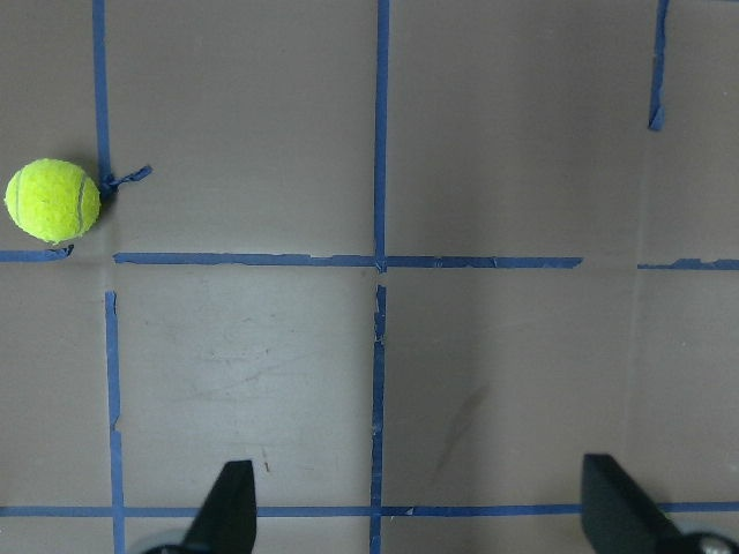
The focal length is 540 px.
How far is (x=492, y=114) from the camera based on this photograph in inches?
18.56

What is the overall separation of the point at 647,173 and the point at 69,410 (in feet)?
1.859

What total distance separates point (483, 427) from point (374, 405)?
0.105m

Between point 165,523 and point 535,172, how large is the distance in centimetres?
47.2

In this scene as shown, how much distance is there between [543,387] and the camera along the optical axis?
1.651 feet

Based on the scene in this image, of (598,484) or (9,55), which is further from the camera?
(9,55)

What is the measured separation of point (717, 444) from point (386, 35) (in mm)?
495

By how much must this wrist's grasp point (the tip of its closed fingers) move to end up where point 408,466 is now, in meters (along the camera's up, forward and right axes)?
(-0.120, 0.347, 0.021)

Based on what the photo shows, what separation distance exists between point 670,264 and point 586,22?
0.755ft

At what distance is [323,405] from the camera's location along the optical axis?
497 millimetres

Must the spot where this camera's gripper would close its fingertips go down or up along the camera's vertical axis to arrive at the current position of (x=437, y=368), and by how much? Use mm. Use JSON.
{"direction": "down", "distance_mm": 26}

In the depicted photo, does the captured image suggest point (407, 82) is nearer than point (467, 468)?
Yes

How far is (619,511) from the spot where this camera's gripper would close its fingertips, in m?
0.058

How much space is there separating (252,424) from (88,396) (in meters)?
0.150

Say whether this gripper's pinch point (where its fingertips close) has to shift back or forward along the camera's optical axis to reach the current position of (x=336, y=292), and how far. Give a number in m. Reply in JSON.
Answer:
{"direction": "forward", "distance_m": 0.325}

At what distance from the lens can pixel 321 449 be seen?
502 mm

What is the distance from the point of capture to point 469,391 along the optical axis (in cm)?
50.1

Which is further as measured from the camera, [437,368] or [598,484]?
[437,368]

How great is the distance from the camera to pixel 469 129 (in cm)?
47.2

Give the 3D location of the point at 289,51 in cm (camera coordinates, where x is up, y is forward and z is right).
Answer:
(19.5, 45.8, -7.1)

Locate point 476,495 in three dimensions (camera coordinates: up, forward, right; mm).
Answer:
(-208, 513, 99)

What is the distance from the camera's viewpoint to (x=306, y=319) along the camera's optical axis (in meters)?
0.487

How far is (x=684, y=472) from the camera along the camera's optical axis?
51.9 cm

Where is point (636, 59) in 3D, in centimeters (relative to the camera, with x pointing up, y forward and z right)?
(19.4, 47.0, 23.3)

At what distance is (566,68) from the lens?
0.469 meters
